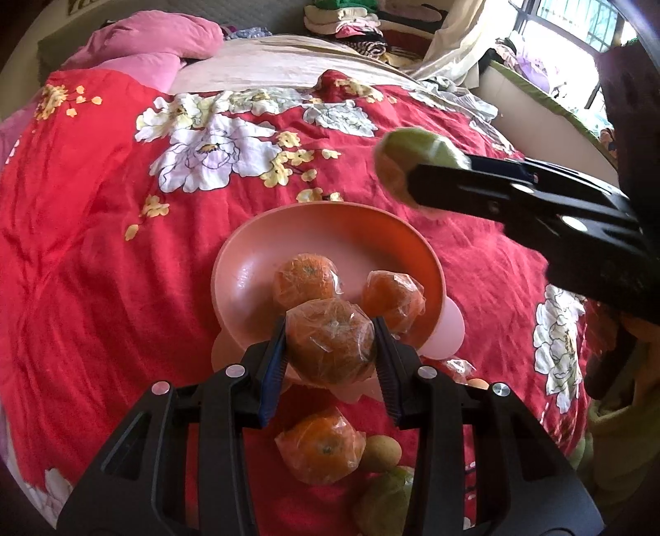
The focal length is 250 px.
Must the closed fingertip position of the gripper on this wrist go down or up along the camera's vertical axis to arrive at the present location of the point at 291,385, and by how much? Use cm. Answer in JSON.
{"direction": "down", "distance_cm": 3.5}

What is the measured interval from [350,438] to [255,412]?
0.221 feet

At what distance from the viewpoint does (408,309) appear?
14.4cm

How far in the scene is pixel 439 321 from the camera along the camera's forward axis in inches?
6.01

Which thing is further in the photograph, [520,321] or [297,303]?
[520,321]

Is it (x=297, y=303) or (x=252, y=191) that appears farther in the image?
(x=252, y=191)

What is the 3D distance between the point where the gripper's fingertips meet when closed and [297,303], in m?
0.02

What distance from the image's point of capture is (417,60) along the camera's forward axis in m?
1.18

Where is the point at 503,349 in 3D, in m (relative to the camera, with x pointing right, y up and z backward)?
(0.139, -0.069, -0.161)

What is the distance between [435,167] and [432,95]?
54.4 cm

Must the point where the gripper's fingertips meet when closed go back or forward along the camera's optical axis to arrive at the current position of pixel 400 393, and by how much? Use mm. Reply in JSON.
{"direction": "back", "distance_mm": 60}

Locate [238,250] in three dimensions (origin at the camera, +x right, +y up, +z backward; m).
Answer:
(-0.061, 0.009, -0.161)

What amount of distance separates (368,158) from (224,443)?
0.869ft

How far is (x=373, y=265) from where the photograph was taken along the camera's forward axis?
0.19m

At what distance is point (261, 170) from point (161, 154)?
137 millimetres

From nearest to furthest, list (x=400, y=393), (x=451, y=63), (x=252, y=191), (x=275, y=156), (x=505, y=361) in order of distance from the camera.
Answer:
1. (x=400, y=393)
2. (x=505, y=361)
3. (x=252, y=191)
4. (x=275, y=156)
5. (x=451, y=63)

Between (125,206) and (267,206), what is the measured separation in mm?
154

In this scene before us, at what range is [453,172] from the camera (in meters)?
0.09

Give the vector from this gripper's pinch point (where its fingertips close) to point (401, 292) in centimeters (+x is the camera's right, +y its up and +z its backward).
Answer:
(4.3, 1.8, -1.4)

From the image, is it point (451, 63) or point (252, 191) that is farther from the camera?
point (451, 63)

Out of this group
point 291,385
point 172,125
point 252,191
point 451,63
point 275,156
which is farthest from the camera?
point 451,63

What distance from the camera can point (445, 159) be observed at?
0.10m

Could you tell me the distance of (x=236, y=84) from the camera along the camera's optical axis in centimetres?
42.2

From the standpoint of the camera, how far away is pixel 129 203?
7.58 inches

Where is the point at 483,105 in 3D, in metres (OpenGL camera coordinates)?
(0.898, 0.923, -1.063)

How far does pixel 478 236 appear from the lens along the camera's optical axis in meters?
0.22

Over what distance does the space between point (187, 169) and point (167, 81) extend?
1.390ft
